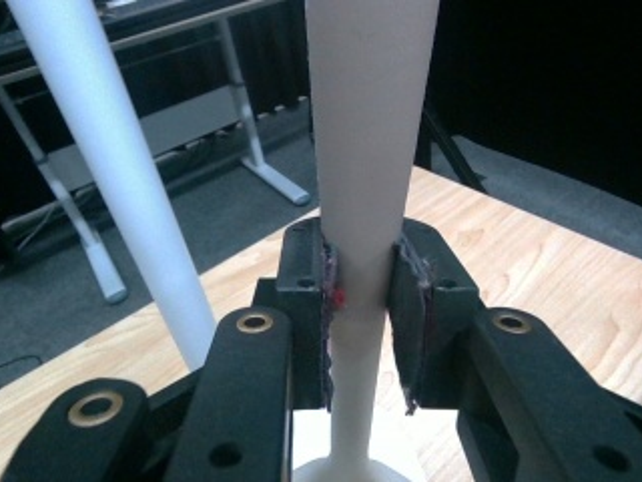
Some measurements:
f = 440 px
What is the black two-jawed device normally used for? Grasping and holding objects.
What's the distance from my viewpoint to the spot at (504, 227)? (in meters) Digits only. 0.51
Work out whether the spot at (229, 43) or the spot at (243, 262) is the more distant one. spot at (229, 43)
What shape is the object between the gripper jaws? It is a long, upright cylinder that flares out at the bottom.
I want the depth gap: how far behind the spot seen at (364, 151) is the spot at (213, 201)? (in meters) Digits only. 1.60
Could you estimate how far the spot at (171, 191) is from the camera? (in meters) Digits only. 1.79
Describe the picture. A black gripper holds an upright white pole above a light wooden surface, with another pale pole to the left and a desk frame on a grey floor behind.
